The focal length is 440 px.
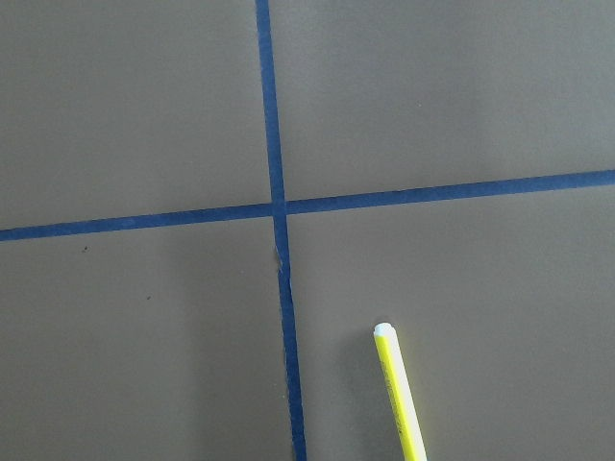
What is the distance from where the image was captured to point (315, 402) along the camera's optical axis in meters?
0.332

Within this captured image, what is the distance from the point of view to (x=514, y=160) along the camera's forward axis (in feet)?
1.025

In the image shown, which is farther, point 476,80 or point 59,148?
point 59,148

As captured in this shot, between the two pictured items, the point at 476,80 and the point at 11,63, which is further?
the point at 11,63

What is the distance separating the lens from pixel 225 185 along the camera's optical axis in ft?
1.110

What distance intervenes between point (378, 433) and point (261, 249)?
0.528 ft

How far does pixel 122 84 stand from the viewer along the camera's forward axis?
1.141 ft

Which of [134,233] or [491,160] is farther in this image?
[134,233]

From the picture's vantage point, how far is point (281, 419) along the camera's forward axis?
336 millimetres

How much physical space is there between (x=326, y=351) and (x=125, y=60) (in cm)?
27.4

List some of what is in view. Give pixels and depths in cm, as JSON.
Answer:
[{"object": "yellow pen", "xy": [401, 394], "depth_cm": 31.0}]

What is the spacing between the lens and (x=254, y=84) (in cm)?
33.5

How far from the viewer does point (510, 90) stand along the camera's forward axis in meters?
0.312

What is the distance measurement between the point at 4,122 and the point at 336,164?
274mm

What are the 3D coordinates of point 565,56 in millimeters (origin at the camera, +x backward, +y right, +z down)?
(-307, 178, -120)

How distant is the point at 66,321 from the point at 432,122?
0.323m

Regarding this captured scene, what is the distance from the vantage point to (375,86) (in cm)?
32.4

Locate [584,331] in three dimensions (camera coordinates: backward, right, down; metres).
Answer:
(-0.308, 0.192, 0.072)
